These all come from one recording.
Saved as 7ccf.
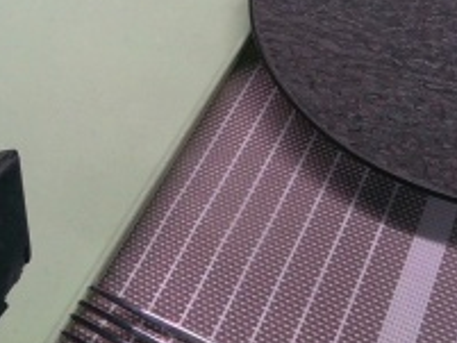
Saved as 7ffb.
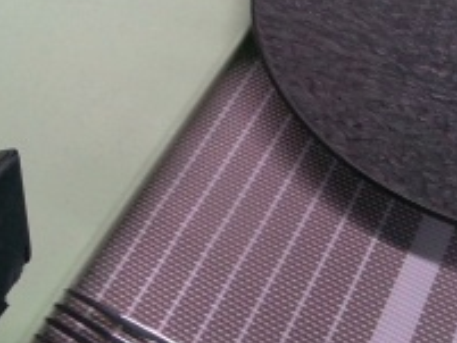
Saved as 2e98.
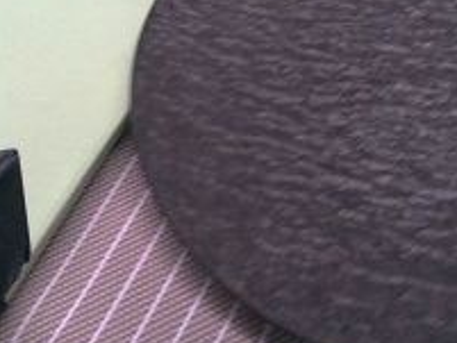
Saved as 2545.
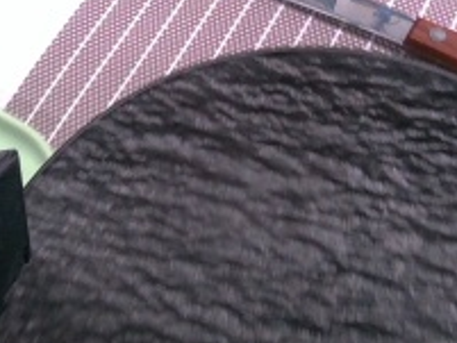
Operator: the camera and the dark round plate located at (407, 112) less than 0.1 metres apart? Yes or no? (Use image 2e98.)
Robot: No
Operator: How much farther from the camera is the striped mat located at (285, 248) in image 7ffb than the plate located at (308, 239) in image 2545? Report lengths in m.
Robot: 0.028 metres
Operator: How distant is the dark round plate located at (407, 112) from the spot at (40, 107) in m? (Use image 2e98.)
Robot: 0.153 metres
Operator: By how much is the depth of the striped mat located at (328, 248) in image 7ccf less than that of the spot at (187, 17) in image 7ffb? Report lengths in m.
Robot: 0.046 metres
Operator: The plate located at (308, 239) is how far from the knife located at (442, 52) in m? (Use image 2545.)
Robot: 0.084 metres
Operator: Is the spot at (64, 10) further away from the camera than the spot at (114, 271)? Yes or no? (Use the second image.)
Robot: Yes
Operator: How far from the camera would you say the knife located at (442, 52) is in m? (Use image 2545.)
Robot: 0.175 metres
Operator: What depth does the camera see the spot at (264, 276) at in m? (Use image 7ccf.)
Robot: 0.186 metres
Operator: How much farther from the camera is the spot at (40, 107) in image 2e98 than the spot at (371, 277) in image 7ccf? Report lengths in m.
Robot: 0.032 metres
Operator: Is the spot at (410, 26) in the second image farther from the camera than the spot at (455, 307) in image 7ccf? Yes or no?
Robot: Yes
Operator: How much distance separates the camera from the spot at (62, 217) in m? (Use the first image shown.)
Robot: 0.205 metres
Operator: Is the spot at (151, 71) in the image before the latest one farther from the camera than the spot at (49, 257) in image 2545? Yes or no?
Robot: Yes
